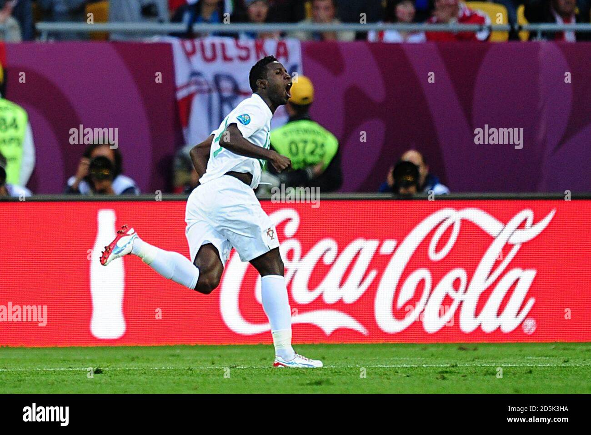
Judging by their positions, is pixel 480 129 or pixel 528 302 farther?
pixel 480 129

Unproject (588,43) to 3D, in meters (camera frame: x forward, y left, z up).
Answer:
(12.71, -3.08, 1.83)

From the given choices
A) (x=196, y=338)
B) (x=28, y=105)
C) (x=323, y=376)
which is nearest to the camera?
(x=323, y=376)

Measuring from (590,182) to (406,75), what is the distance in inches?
89.3

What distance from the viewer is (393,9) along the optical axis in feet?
44.5

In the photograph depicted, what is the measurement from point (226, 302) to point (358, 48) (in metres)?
3.55

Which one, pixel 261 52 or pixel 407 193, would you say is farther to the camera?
pixel 261 52

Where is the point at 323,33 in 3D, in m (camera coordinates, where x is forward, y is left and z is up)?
(13.52, -0.31, 2.06)

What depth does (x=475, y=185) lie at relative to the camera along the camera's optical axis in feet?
41.4

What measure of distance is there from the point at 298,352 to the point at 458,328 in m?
1.53

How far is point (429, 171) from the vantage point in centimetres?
1242

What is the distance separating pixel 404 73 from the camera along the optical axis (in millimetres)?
12453

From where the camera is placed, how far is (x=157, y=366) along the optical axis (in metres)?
8.50

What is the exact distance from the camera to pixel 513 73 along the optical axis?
1255 cm

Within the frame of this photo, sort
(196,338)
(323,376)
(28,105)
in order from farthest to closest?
(28,105) → (196,338) → (323,376)

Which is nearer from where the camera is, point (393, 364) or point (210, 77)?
point (393, 364)

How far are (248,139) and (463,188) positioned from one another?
516 cm

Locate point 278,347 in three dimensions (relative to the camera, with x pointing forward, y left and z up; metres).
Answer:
(7.93, 0.11, -0.86)

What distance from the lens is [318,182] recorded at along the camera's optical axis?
1098 cm

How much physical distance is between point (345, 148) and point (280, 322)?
4670 mm

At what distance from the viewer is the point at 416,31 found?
13.2 metres

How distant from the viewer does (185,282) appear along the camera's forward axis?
315 inches

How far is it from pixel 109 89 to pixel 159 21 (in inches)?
90.6
